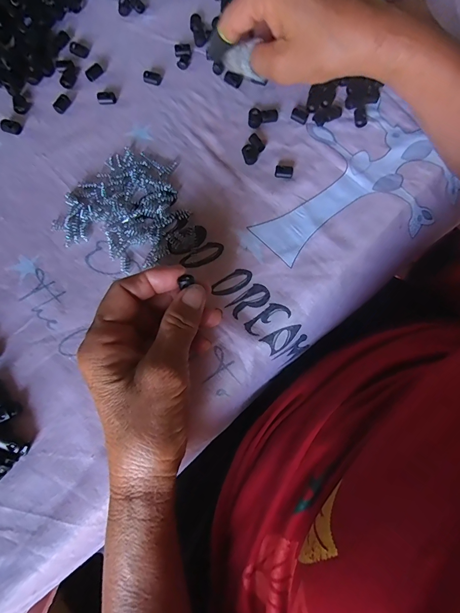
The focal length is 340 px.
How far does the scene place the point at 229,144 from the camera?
1.002 ft

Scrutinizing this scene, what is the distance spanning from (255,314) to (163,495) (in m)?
0.137

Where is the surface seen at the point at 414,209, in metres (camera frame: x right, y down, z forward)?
(0.161, -0.085, 0.301)

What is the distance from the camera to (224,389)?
25.5 cm

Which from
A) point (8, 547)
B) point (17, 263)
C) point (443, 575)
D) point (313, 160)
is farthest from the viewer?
point (313, 160)

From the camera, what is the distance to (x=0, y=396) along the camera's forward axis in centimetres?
24.5

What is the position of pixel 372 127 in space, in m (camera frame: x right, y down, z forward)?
(0.129, -0.163, 0.313)

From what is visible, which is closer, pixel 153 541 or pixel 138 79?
pixel 153 541

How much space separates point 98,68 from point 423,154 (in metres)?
0.306

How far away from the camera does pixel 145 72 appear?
314 mm

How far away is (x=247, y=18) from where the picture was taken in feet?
0.825

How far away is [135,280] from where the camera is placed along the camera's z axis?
21.7 cm

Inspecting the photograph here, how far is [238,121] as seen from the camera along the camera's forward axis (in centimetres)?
31.1

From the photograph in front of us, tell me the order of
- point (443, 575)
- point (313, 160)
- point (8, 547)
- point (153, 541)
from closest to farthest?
1. point (443, 575)
2. point (153, 541)
3. point (8, 547)
4. point (313, 160)

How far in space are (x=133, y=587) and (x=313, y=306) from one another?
208 millimetres

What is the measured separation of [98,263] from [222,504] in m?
0.206

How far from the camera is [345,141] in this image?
12.15 inches

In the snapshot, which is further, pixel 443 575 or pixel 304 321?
pixel 304 321

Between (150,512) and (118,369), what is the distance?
0.077m

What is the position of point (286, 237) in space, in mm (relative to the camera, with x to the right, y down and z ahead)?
(47, -57, 285)

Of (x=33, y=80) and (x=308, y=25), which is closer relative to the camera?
(x=308, y=25)

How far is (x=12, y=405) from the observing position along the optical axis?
244 mm

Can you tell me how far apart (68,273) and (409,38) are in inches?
11.43
